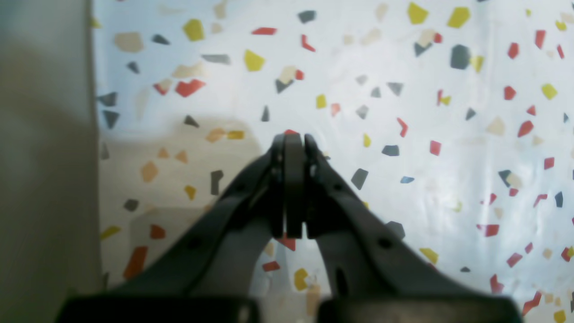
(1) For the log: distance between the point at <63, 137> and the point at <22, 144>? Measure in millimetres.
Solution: roughly 25 mm
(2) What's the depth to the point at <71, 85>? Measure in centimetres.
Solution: roughly 13.9 cm
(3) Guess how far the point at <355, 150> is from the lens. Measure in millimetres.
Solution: roughly 146 mm
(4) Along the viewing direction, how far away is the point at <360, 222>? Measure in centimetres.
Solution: roughly 7.2 cm
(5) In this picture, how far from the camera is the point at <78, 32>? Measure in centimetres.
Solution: roughly 13.7 cm
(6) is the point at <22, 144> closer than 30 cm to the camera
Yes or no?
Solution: yes
